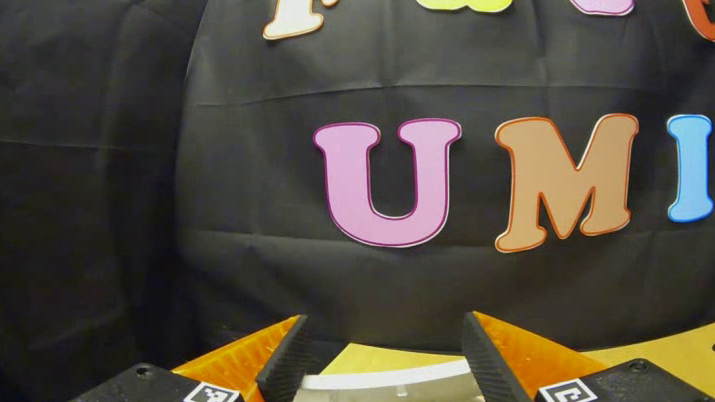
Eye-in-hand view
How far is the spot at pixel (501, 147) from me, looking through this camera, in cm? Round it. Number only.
53
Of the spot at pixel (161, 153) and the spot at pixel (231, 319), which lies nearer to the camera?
spot at pixel (161, 153)
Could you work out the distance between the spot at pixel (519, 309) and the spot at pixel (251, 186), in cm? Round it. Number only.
68
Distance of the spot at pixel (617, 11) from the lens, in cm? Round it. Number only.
40
